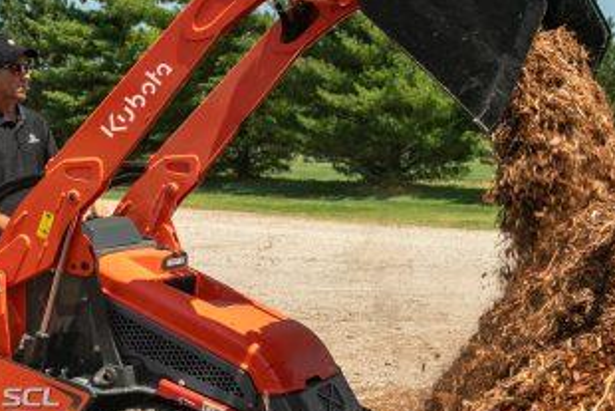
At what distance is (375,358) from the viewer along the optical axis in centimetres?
886

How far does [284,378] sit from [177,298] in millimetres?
595

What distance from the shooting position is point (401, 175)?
31.1 m

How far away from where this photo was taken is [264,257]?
15.1 metres

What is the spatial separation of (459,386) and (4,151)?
2527 millimetres

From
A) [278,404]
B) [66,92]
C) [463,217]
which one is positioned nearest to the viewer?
[278,404]

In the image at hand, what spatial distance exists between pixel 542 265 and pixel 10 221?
2.43 m

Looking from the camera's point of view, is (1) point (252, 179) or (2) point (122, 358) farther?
(1) point (252, 179)

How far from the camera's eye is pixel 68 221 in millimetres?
4905

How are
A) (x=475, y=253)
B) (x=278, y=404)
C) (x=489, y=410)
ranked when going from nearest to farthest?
(x=489, y=410) → (x=278, y=404) → (x=475, y=253)

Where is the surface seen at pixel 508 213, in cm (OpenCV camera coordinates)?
(97, 4, 531)

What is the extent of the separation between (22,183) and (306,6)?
5.19 feet

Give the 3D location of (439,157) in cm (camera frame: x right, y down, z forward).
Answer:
(362, -131, 3021)

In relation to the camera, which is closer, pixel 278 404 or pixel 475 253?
pixel 278 404

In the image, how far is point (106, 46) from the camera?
110 feet

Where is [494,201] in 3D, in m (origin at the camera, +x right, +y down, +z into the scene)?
(0.92, -0.02, 5.38)

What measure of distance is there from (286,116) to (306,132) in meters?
0.84

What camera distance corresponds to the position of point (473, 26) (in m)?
4.18

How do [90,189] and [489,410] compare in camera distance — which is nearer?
[489,410]

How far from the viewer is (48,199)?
16.2 ft

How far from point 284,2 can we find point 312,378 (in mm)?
1671

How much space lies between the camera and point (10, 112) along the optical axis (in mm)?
5747

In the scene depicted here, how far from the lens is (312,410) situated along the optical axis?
478 centimetres
